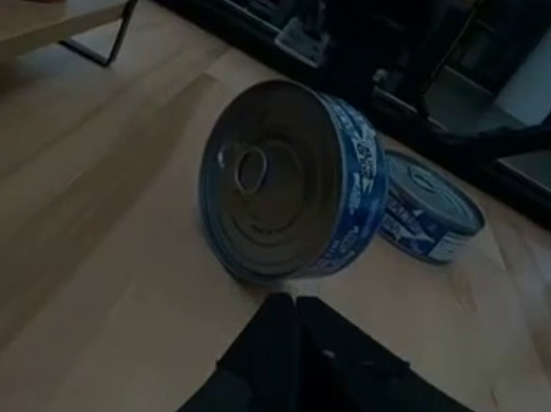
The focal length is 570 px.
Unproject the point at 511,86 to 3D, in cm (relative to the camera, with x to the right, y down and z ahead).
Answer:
(210.4, -106.7, 518.7)

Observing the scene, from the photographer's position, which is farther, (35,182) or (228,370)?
(35,182)

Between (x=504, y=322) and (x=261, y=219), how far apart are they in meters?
0.20

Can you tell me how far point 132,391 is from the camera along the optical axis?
17.5cm

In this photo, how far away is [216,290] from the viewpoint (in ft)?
0.78

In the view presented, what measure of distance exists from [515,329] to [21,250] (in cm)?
29.5

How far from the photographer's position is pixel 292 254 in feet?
0.75

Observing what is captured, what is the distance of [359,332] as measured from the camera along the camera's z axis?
87 millimetres

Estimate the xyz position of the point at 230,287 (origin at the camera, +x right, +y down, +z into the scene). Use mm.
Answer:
(-20, 36, 245)

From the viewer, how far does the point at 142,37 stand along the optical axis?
1.485 ft

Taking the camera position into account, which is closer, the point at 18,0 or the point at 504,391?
the point at 18,0

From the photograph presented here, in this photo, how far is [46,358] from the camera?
0.17 metres

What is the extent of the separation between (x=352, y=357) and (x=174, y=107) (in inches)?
12.44

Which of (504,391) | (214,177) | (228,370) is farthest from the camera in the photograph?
(504,391)

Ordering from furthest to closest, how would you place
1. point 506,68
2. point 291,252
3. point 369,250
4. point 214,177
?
point 506,68, point 369,250, point 214,177, point 291,252

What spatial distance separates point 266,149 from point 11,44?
0.381ft

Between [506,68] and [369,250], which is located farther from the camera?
[506,68]

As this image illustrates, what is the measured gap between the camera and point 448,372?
0.909 feet

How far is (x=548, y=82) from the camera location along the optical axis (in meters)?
5.11

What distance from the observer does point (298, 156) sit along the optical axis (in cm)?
23.3

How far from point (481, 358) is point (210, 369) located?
0.17 metres

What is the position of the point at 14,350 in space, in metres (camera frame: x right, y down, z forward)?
(-0.079, 0.043, 0.165)

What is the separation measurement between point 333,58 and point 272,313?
0.49 m
